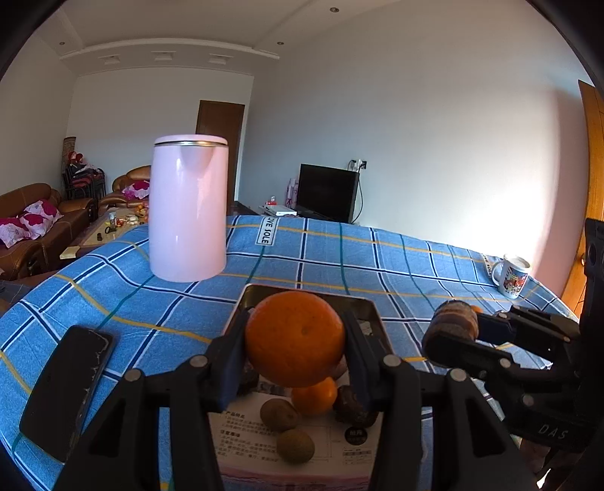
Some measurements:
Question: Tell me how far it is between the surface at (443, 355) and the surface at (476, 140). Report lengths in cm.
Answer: ~147.8 cm

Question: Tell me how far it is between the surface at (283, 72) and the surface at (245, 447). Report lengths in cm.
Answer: ~377.5 cm

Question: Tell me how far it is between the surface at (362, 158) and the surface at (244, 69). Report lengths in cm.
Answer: ~330.4 cm

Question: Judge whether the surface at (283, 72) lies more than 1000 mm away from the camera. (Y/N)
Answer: Y.

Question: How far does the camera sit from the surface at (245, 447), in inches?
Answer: Somewhere near 4.8 in.

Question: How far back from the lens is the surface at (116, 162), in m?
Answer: The surface at (116, 162) sits about 2.795 m away.

